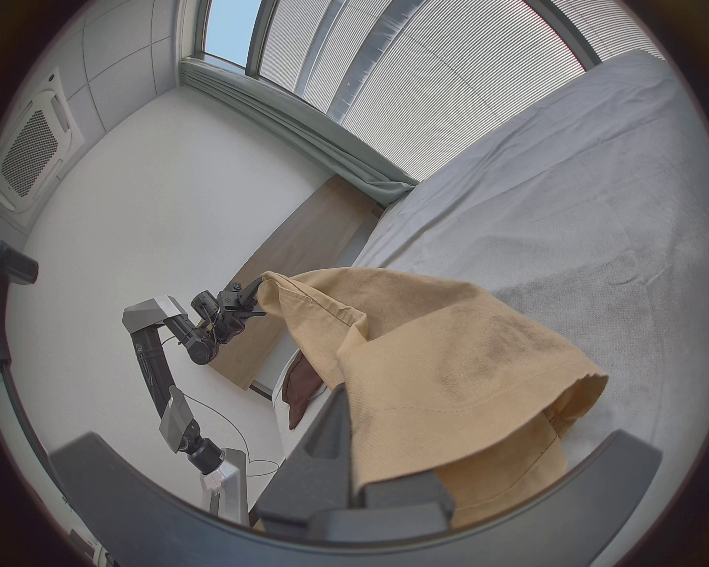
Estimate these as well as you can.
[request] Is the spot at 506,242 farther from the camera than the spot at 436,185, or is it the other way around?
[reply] the spot at 436,185
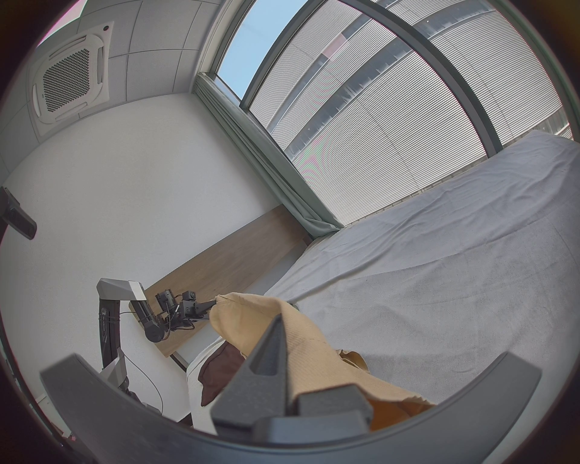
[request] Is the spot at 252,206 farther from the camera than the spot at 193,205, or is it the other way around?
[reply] the spot at 252,206
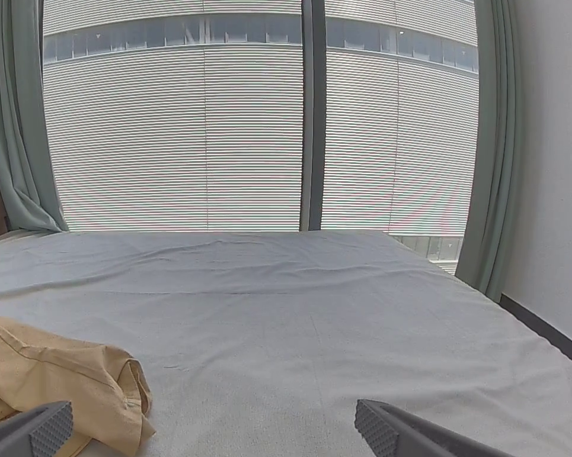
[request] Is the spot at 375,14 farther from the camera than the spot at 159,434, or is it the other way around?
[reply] the spot at 375,14
